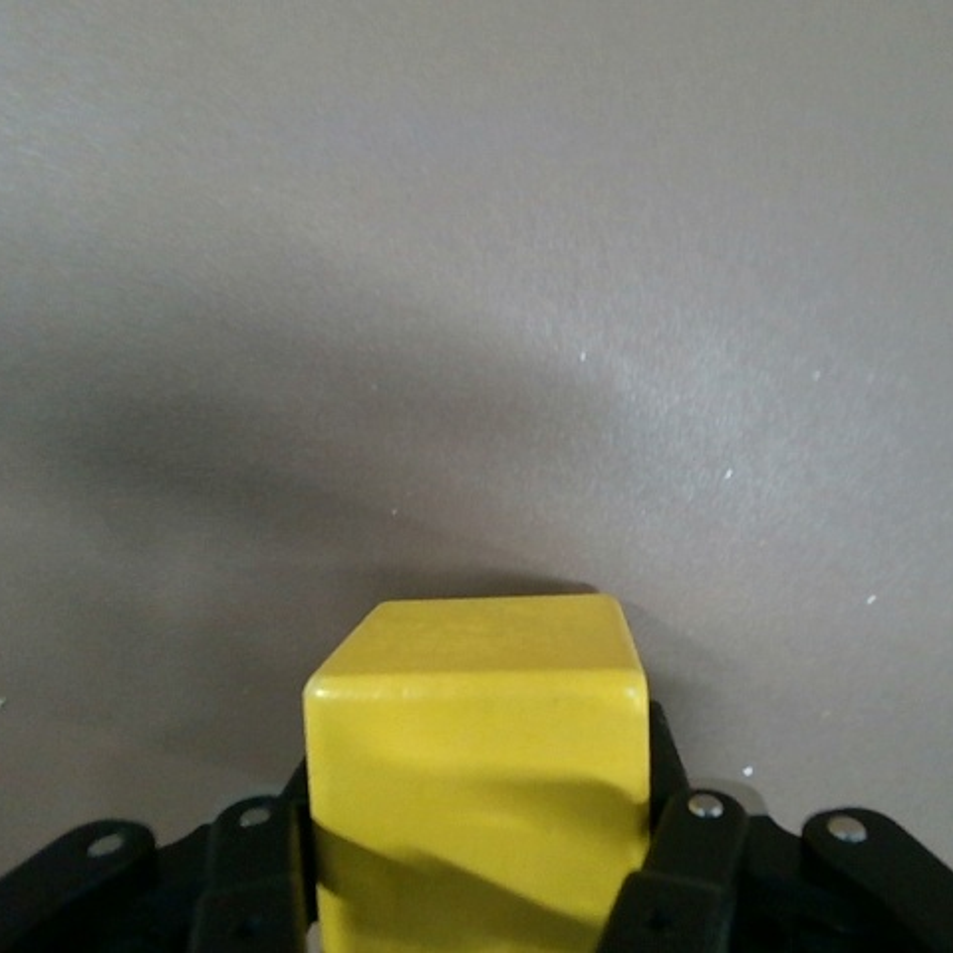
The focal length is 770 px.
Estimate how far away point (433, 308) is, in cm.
15.7
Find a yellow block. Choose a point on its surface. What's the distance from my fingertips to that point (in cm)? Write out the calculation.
Where the fingertips would meet: at (500, 759), depth ≈ 16.4 cm
Yellow block: at (477, 725), depth ≈ 11.1 cm
Forward = object depth − fingertip depth = 11.1 − 16.4 = -5.3 cm
Right of the fingertips ≈ 0.0 cm
Down from the fingertips ≈ -2.4 cm
Straight-line distance = √(forward² + right² + down²) = √((-5.3)² + 0.0² + (-2.4)²) = 5.8 cm
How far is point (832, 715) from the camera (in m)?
0.17
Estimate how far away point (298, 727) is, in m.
0.16
